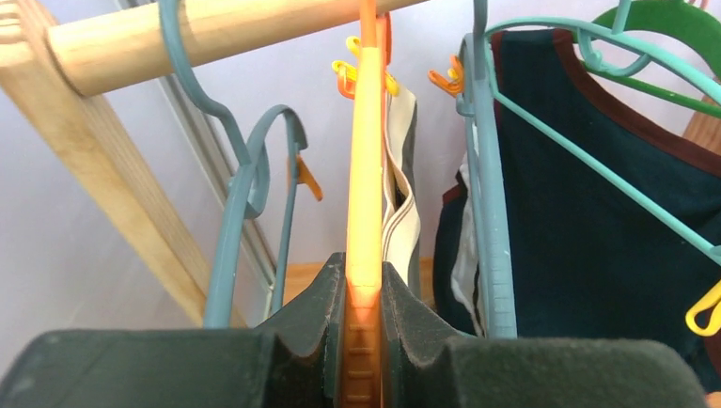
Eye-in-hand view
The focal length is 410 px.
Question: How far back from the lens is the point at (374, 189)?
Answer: The depth of the point at (374, 189) is 0.129 meters.

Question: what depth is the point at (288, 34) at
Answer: The point at (288, 34) has a depth from the camera of 0.175 meters.

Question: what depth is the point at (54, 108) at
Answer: The distance between the camera and the point at (54, 108) comes out to 0.156 meters.

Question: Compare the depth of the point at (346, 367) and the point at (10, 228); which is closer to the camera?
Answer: For the point at (346, 367) versus the point at (10, 228), closer to the camera is the point at (346, 367).

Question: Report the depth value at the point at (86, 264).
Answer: From the lens, the point at (86, 264) is about 0.356 meters away.

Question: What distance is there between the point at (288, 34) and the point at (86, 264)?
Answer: Measured in 3D, the distance from the point at (288, 34) to the point at (86, 264) is 0.305 meters.

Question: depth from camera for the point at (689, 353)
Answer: Relative to the camera, the point at (689, 353) sits at a depth of 0.392 meters.

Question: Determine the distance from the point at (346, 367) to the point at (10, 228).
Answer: A straight line from the point at (346, 367) to the point at (10, 228) would be 0.310 meters long.

